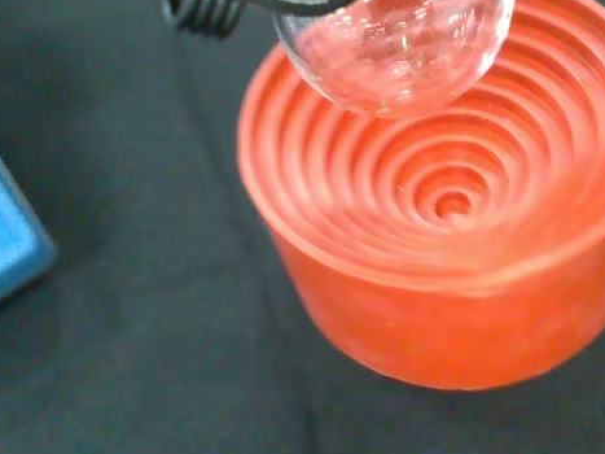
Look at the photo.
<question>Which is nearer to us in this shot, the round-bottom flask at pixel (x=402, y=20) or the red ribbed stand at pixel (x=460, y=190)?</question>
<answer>The round-bottom flask is in front.</answer>
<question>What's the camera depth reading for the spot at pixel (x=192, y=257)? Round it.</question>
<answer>Maybe 23 cm.</answer>
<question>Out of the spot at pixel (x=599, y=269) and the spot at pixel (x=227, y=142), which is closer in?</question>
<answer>It looks like the spot at pixel (x=599, y=269) is nearer.</answer>
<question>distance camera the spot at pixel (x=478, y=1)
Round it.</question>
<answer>Depth: 15 cm.</answer>
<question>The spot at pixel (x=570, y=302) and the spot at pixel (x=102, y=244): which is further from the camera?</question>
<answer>The spot at pixel (x=102, y=244) lies farther out.</answer>
